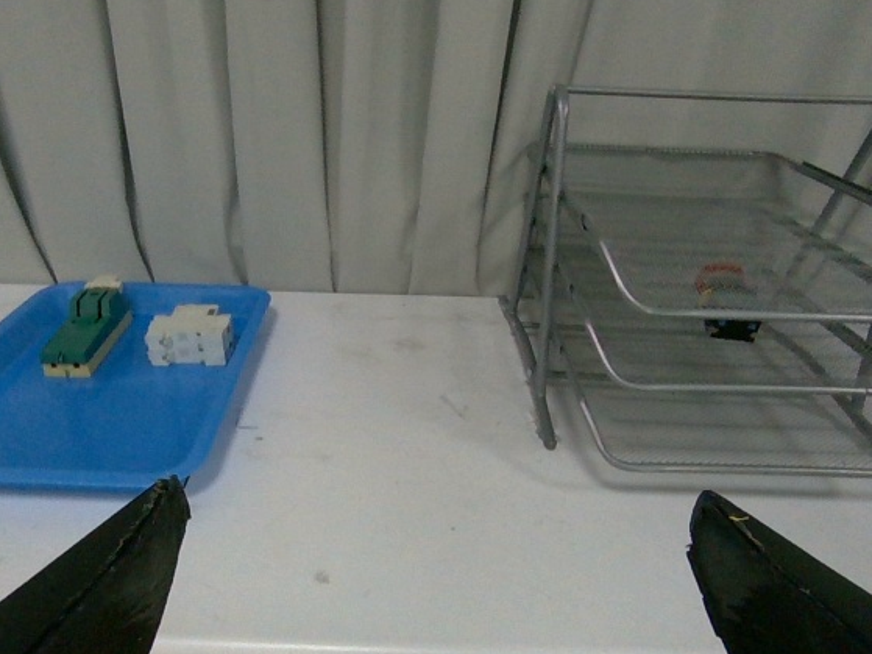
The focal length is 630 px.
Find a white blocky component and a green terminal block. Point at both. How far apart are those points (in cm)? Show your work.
White blocky component: at (194, 333), depth ≈ 58.8 cm
Green terminal block: at (100, 314), depth ≈ 62.5 cm
Difference across the image ≈ 10.7 cm
Depth difference = 62.5 - 58.8 = 3.7 cm
Straight-line distance = √(difference across the image² + depth difference²) = √(10.7² + 3.7²) = 11.3 cm
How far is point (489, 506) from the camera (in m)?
0.460
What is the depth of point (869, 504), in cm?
47.4
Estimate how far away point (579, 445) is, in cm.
52.2
